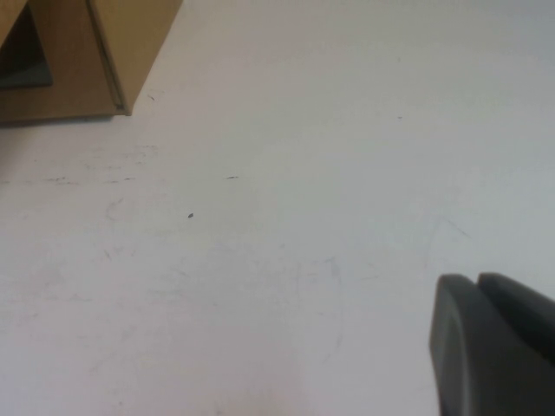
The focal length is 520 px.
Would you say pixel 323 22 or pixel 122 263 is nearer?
pixel 122 263

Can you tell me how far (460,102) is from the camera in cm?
42.4

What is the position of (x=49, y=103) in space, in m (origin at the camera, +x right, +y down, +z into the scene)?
(-0.190, -0.095, 0.455)

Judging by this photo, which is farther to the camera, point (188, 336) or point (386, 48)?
point (386, 48)

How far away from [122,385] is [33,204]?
18.2 cm

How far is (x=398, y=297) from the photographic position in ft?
0.920

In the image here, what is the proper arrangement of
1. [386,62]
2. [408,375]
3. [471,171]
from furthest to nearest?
[386,62], [471,171], [408,375]

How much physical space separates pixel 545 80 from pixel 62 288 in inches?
15.87

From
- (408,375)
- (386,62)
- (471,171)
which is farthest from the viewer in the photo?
(386,62)

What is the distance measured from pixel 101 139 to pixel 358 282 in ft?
0.864

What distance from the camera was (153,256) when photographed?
1.068ft

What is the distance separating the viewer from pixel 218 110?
1.503 ft

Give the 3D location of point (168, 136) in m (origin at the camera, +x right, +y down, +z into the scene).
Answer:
(-0.084, -0.064, 0.434)

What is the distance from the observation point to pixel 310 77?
48.6cm

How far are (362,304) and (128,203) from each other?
7.21 inches

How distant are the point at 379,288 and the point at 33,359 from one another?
187 millimetres

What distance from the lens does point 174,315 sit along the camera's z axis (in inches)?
11.33

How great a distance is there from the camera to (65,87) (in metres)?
0.445

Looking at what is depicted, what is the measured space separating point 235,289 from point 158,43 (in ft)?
1.202

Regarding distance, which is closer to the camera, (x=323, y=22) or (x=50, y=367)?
(x=50, y=367)

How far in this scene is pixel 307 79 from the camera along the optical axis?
48.5 centimetres

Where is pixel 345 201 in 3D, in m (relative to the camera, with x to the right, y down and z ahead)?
(0.050, -0.008, 0.346)

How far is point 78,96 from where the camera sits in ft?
1.473
